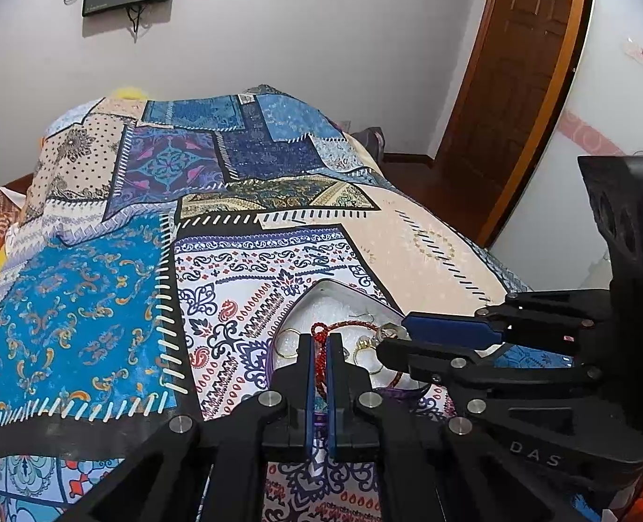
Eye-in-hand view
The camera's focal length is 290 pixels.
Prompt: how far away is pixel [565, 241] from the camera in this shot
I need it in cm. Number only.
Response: 79.9

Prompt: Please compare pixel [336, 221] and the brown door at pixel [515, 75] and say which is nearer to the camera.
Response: pixel [336, 221]

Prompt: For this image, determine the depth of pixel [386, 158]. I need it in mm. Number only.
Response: 1959

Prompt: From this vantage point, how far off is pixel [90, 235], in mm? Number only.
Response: 287

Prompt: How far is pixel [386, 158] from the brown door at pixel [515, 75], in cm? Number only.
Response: 113.3

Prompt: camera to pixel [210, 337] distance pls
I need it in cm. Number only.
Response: 18.1

